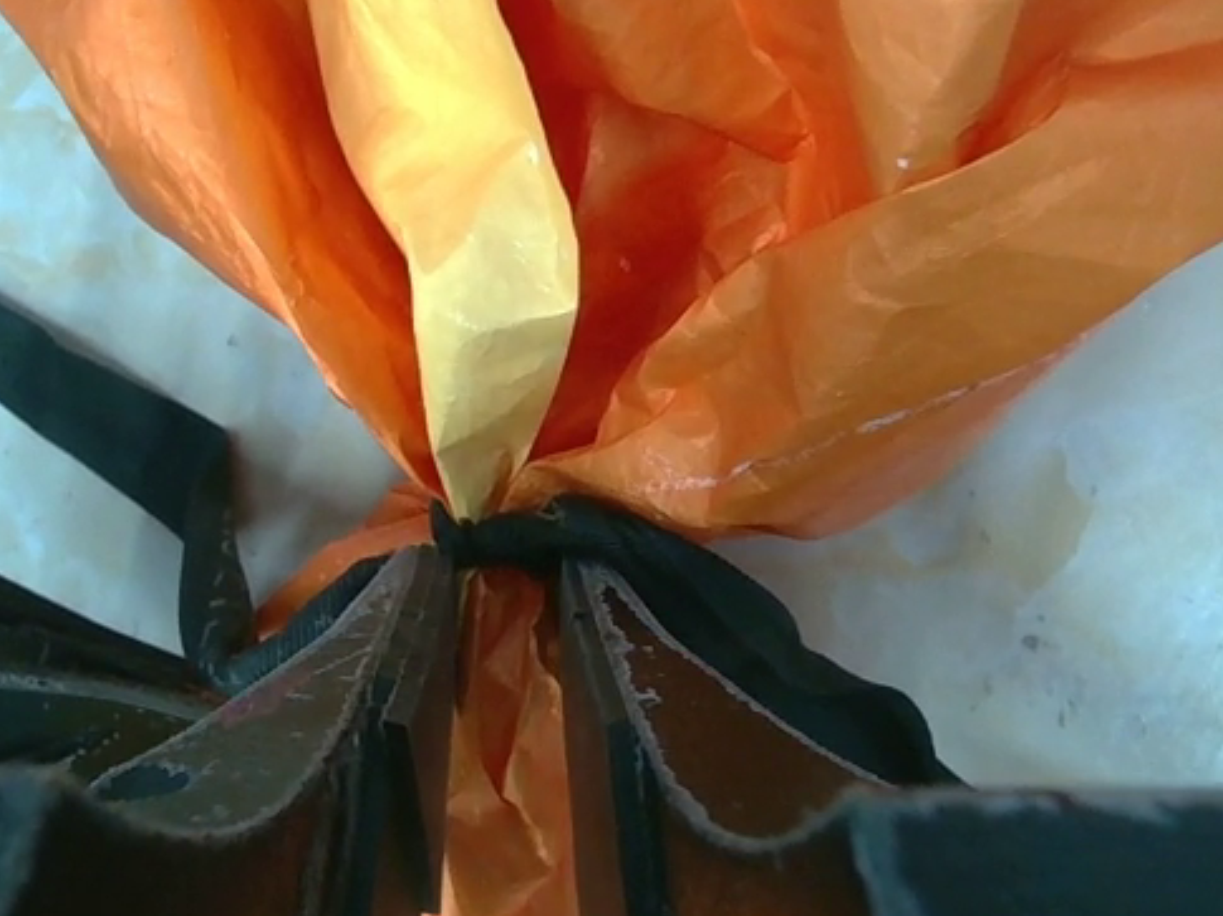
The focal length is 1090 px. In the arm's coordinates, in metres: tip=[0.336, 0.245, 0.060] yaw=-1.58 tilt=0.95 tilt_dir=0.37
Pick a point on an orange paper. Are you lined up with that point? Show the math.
Orange paper: at (956, 145)
Where the gripper would land if lowered straight down: (501, 566)
Gap right in the image ≈ 0.061 m
Gap up in the image ≈ 0.048 m
Image right, in the arm's axes = (cos(yaw), sin(yaw)) = (cos(-1.58), sin(-1.58)) = (-0.009, -1.000)
Image up, in the arm's axes = (-sin(yaw), cos(yaw)) = (1.000, -0.009)
Move = gap right × image right + gap up × image up = 0.061 × (-0.009, -1.000) + 0.048 × (1.000, -0.009) = (0.047, -0.061) m
New position = tip + move = (0.336, 0.245) + (0.047, -0.061) = (0.383, 0.184) m
Length of the move = √(0.047² + (-0.061)²) = 0.077 m
Lined up (within 0.02 m)? 0.077 ≥ 0.02, so no
